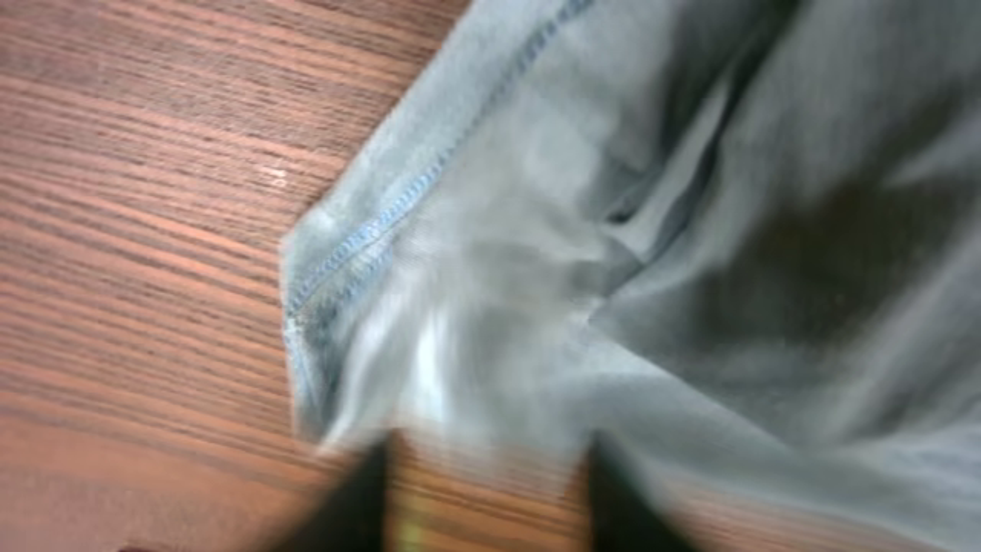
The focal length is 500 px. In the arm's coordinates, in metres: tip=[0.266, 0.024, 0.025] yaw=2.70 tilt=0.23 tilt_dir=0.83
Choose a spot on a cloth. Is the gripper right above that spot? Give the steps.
Cloth: at (635, 244)
Going straight down, the gripper lands at: (498, 323)
Offset right in the picture ≈ 0.027 m
Offset up in the picture ≈ 0.026 m
Picture right, in the arm's axes = (cos(yaw), sin(yaw)) = (cos(2.70), sin(2.70)) = (-0.904, 0.427)
Picture up, in the arm's axes = (-sin(yaw), cos(yaw)) = (-0.427, -0.904)
Move = offset right × picture right + offset up × picture up = 0.027 × (-0.904, 0.427) + 0.026 × (-0.427, -0.904) = (-0.036, -0.012) m
Goal = tip + move = (0.266, 0.024) + (-0.036, -0.012) = (0.230, 0.012) m
Length of the move = √((-0.036)² + (-0.012)²) = 0.038 m
Lined up (within 0.02 m)? 0.038 ≥ 0.02, so no
